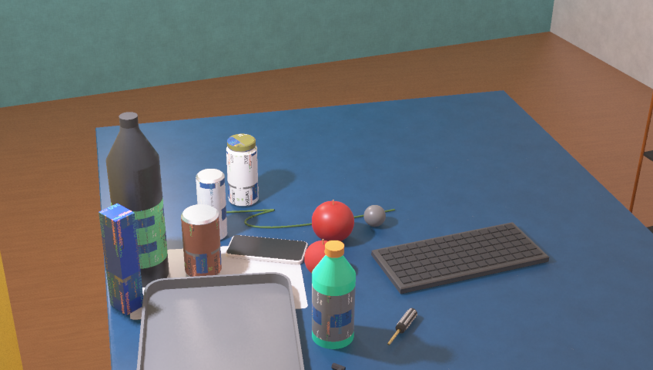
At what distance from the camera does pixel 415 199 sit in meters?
1.891

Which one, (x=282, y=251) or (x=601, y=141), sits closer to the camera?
(x=282, y=251)

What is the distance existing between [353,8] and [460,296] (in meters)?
2.962

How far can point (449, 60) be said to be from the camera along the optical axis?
4.491 m

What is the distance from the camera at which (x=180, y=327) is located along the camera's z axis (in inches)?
59.26

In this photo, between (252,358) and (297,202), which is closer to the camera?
(252,358)

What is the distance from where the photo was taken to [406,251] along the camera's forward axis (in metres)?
1.688

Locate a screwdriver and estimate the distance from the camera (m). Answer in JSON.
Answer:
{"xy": [404, 323], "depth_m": 1.502}

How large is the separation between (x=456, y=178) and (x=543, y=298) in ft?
1.457

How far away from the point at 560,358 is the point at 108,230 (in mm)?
751

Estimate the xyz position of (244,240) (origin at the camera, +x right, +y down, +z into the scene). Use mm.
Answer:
(-155, 106, 1729)

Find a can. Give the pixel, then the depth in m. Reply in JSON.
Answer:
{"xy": [201, 240], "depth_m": 1.586}

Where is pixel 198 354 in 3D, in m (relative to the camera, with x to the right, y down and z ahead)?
(-0.203, 0.268, 1.448)

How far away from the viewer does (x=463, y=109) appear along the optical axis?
228.4 centimetres

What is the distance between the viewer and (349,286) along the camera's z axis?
1.419 m

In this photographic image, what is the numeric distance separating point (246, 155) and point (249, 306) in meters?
0.355

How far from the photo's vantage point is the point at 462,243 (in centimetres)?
171.5

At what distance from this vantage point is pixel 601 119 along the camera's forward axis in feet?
12.824

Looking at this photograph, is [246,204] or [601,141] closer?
[246,204]
